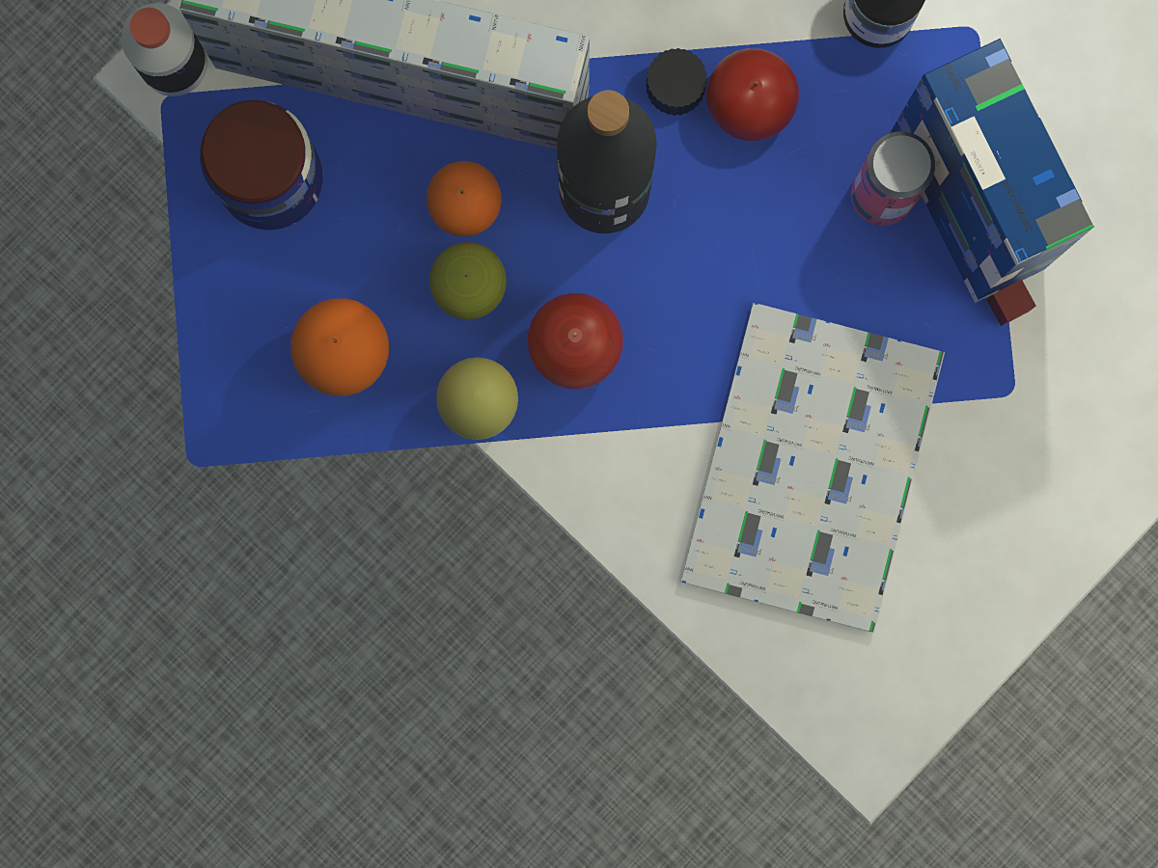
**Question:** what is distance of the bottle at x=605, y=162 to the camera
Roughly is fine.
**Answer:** 1.9m

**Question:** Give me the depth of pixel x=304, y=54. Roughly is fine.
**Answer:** 2.0m

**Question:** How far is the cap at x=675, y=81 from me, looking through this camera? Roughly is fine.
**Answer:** 2.1m

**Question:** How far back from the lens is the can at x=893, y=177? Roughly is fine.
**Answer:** 2.0m

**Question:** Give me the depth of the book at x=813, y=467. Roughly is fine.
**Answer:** 2.1m

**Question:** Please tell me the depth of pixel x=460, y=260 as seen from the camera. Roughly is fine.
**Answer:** 2.1m

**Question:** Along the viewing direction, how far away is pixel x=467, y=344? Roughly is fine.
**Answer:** 2.1m

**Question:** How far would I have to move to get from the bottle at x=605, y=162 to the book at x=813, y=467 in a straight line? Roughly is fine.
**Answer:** 0.3m

